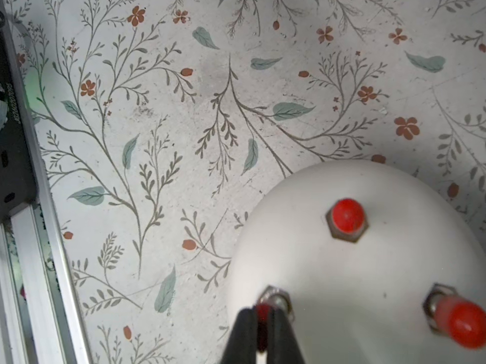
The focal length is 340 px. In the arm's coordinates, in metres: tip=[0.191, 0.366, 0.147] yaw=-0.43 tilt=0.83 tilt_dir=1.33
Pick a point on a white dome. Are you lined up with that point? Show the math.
White dome: at (371, 273)
Spot straight below the gripper: (310, 293)
Error right in the picture ≈ 0.031 m
Error up in the picture ≈ 0.014 m
Picture right, in the arm's axes = (cos(yaw), sin(yaw)) = (cos(-0.43), sin(-0.43)) = (0.909, -0.417)
Picture up, in the arm's axes = (-sin(yaw), cos(yaw)) = (0.417, 0.909)
Move = error right × picture right + error up × picture up = 0.031 × (0.909, -0.417) + 0.014 × (0.417, 0.909) = (0.034, 0.000) m
Target = tip + move = (0.191, 0.366) + (0.034, 0.000) = (0.225, 0.366) m
Length of the move = √(0.034² + 0.000²) = 0.034 m
Lined up (within 0.02 m)? 0.034 ≥ 0.02, so no
